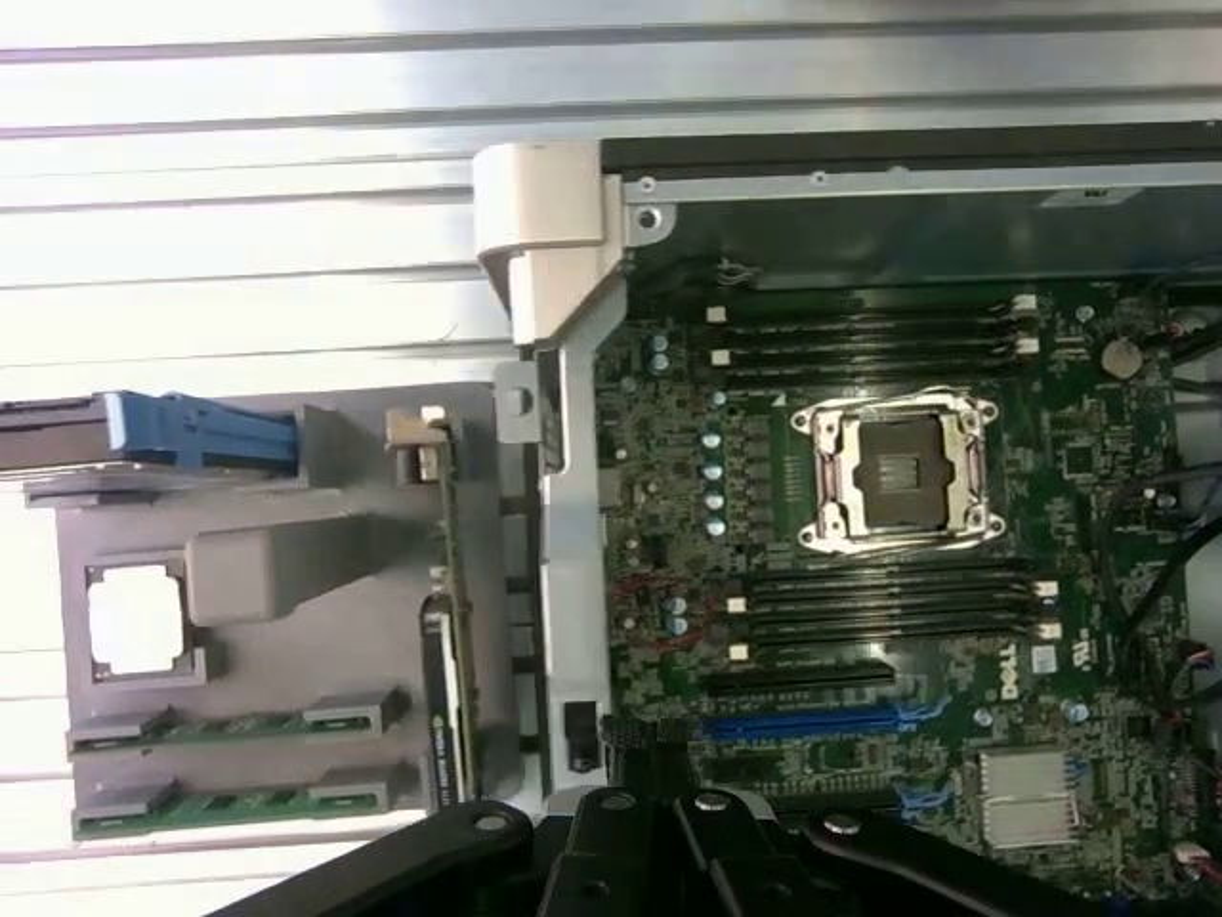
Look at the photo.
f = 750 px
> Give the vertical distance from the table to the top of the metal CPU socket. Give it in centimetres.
2.5 centimetres
